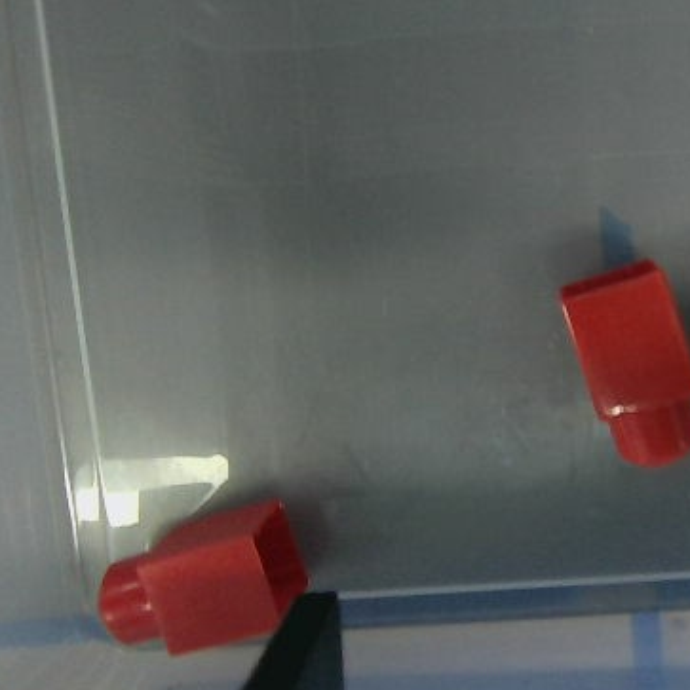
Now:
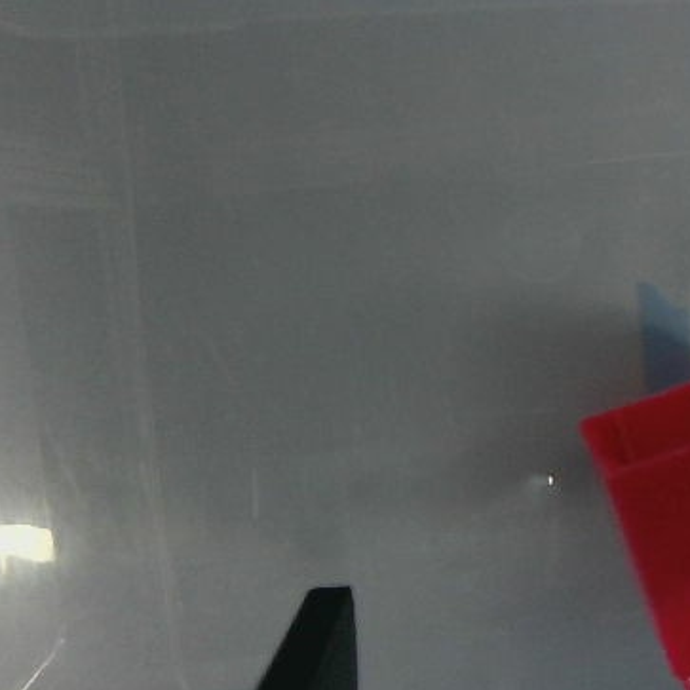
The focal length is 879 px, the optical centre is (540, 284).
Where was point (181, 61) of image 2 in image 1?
[333, 68]
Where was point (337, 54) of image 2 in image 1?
[420, 64]
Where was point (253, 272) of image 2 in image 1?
[369, 190]
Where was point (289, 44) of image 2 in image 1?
[394, 58]
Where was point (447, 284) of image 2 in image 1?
[481, 201]
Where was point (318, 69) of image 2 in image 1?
[409, 73]
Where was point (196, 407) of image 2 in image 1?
[335, 269]
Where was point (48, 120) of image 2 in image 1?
[259, 101]
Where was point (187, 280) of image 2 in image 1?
[332, 194]
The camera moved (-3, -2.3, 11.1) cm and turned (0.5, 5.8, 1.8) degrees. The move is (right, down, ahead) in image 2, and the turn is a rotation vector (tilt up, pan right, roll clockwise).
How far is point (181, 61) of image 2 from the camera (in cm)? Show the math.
Match in image 1: (333, 68)
Lens distortion: small
Without the rotation = (333, 68) rotated by (-0.5, -5.8, -1.8) degrees = (230, 78)
Disparity in x = 230 - 181 = 49 px
Pixels from centre = 230 - 540 = -310 px
Depth = (focal length * move right - pixels from centre * move ahead) / disparity = (879 * (-3) - (-310) * 11.1) / 49 = (-2637 - (-3441)) / 49 = 804 / 49 = 16.4 cm
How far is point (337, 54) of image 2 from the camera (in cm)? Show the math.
Match in image 1: (420, 64)
Lens distortion: small
Without the rotation = (420, 64) rotated by (-0.5, -5.8, -1.8) degrees = (321, 73)
Disparity in y = 73 - 54 = 19 px
Pixels from centre = 73 - 284 = -211 px
Depth = (focal length * move down - pixels from centre * move ahead) / disparity = (879 * (-2.3) - (-211) * 11.1) / 19 = (-2021.7 - (-2342.1)) / 19 = 320.4 / 19 = 16.9 cm
